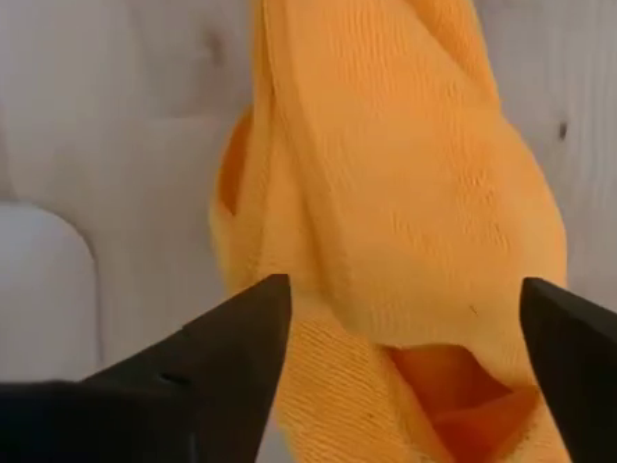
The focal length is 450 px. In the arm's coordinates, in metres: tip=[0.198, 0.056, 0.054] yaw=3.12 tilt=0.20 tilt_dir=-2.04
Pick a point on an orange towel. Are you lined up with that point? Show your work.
Orange towel: pixel (393, 227)
Where the gripper would land: (410, 288)
Error right in the image ≈ -0.003 m
Error up in the image ≈ 0.014 m
Image right, in the arm's axes = (cos(yaw), sin(yaw)) = (cos(3.12), sin(3.12)) = (-1.000, 0.022)
Image up, in the arm's axes = (-sin(yaw), cos(yaw)) = (-0.022, -1.000)
Move = error right × image right + error up × image up = -0.003 × (-1.000, 0.022) + 0.014 × (-0.022, -1.000) = (0.003, -0.014) m
Goal = tip + move = (0.198, 0.056) + (0.003, -0.014) = (0.201, 0.042) m
Distance to move = √(0.003² + (-0.014)²) = 0.014 m
Lined up (within 0.02 m)? 0.014 < 0.02, so yes
